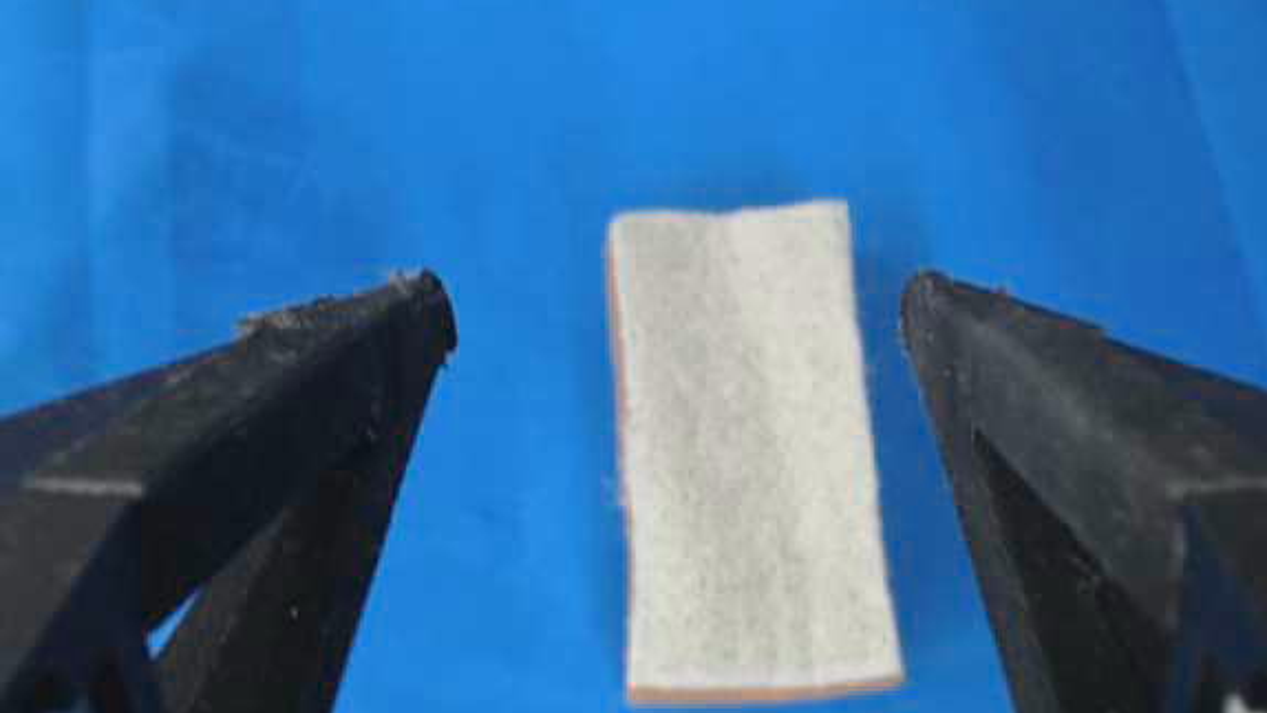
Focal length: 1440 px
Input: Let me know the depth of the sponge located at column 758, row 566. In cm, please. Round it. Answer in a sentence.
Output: The sponge located at column 758, row 566 appears at a camera distance of 30 cm.
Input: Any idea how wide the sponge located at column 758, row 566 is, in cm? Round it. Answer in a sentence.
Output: Side to side, the width of the sponge located at column 758, row 566 is about 5 cm.
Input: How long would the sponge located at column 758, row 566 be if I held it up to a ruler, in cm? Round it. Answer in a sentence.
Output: The physical length of the sponge located at column 758, row 566 comes to roughly 11 cm.
